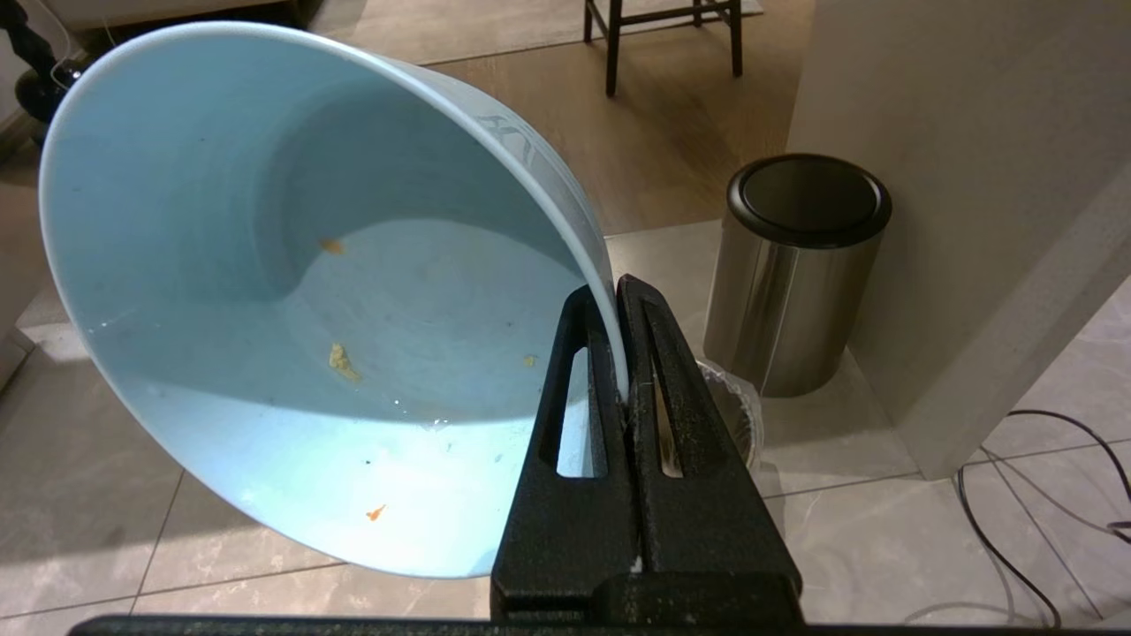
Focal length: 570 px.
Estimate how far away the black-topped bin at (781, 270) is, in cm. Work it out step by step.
Physical span ≈ 19.9 cm
Edges: (719, 249), (861, 298)
Span in the image = √((861 − 719)² + (298 − 249)²) = 150 px
Distance from the camera = focal length × physical span ÷ span in the image = 570 × 19.9 ÷ 150 = 75.6 cm
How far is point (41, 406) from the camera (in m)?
1.032
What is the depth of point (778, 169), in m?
0.786
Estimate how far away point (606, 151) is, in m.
1.453
